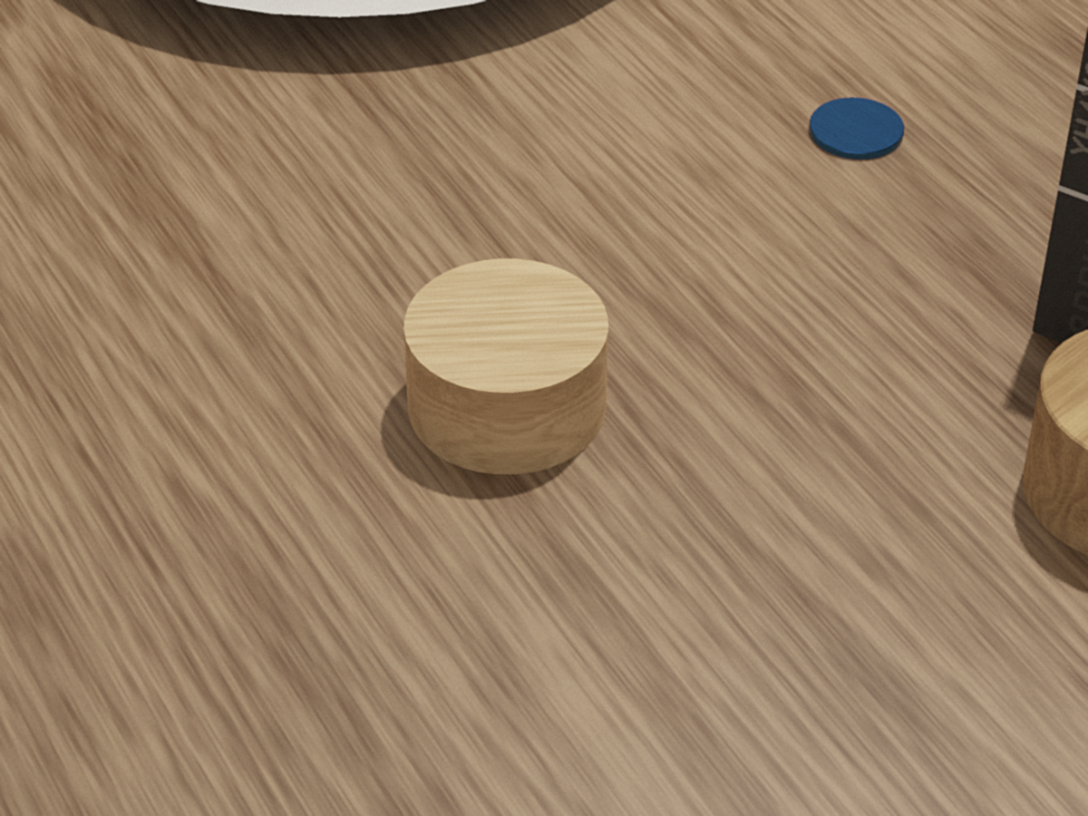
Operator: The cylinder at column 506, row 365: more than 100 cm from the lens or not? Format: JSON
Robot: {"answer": false}
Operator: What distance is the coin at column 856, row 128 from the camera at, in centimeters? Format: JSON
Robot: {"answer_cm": 54.2}
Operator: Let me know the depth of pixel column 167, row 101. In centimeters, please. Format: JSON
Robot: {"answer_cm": 55.3}
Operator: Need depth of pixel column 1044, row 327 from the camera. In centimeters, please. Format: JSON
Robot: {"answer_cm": 49.1}
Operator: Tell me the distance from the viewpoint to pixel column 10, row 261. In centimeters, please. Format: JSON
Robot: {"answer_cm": 51.1}
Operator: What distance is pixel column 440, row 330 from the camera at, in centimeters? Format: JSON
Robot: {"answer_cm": 46.3}
